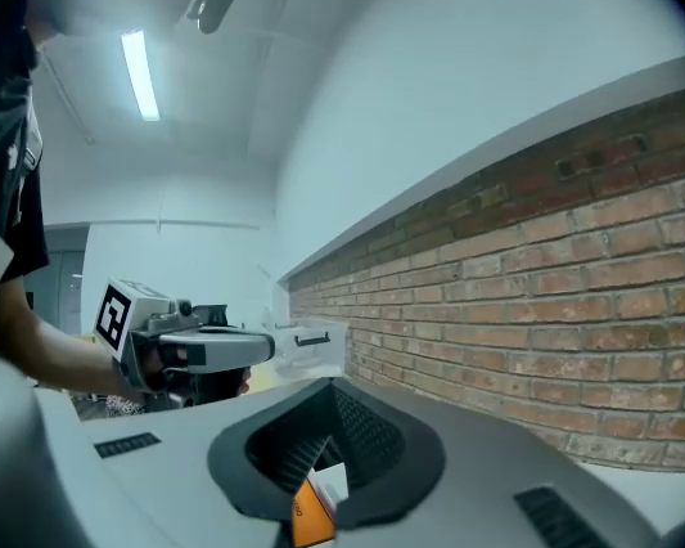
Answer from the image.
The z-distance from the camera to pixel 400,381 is 67.4 cm.
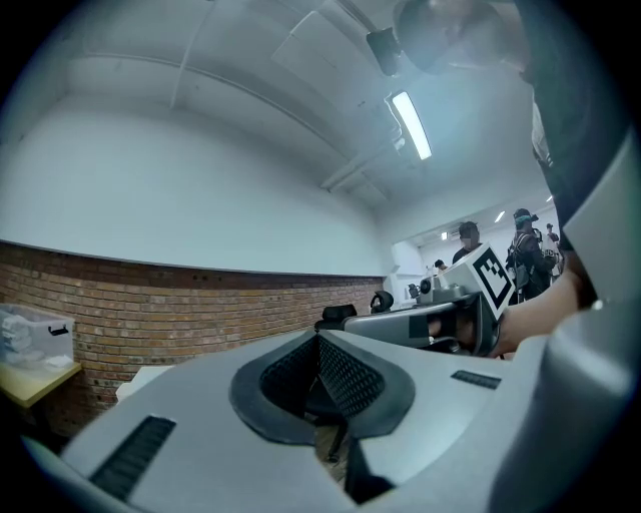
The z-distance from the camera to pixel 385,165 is 241.8 cm.
